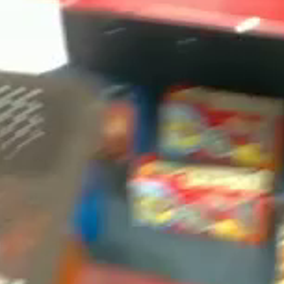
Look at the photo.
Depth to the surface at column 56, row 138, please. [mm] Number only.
414
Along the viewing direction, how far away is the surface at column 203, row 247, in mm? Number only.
756
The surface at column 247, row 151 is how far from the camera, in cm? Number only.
80.7
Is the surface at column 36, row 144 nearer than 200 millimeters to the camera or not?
no
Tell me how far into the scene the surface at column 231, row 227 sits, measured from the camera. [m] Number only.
0.748
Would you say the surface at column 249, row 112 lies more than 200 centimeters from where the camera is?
no
